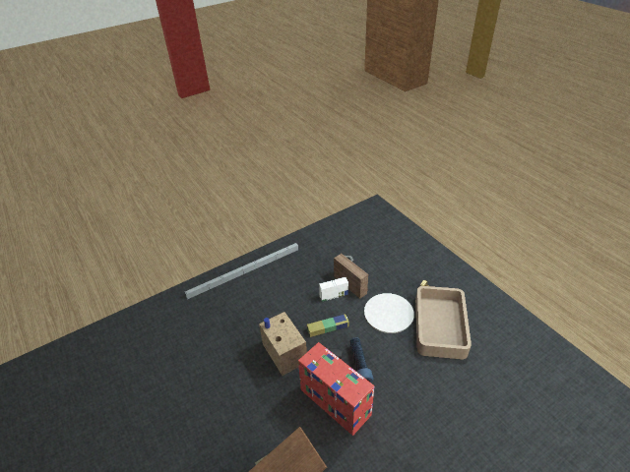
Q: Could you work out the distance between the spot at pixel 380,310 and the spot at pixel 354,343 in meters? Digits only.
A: 0.114
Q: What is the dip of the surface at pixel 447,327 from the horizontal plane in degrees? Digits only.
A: 0
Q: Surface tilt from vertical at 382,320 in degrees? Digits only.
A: 90
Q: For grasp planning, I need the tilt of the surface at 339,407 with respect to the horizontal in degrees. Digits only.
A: 90
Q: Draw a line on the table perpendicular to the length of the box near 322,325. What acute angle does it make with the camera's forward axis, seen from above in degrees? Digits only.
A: 17
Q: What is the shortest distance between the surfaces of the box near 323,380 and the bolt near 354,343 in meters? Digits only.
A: 0.024
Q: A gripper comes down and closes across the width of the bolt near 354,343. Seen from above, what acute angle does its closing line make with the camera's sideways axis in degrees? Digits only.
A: 7
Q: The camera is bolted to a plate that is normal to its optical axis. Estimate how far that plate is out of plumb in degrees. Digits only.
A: 42
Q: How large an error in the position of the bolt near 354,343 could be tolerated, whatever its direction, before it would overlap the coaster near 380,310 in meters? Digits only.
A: 0.051
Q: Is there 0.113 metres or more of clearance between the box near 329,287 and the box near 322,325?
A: no
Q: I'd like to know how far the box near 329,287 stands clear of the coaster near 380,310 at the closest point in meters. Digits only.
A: 0.046
